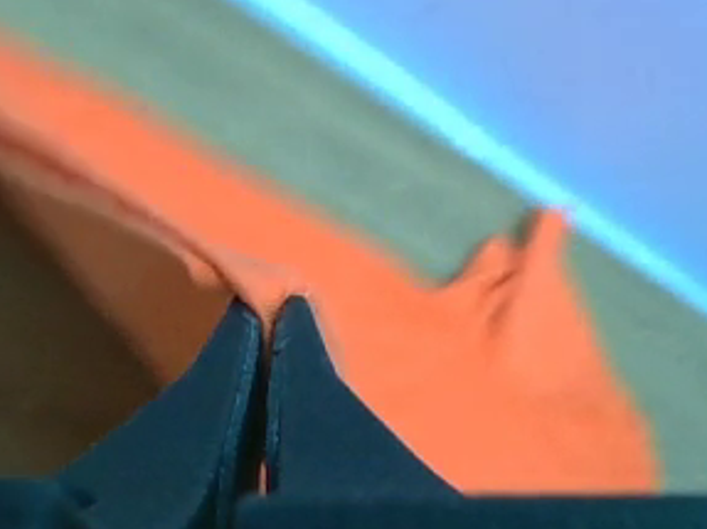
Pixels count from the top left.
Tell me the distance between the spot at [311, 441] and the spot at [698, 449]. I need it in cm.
about 75.7 centimeters
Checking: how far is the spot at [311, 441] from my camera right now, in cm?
about 9.0 centimeters
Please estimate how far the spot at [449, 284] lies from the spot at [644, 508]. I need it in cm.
about 62.7 centimeters
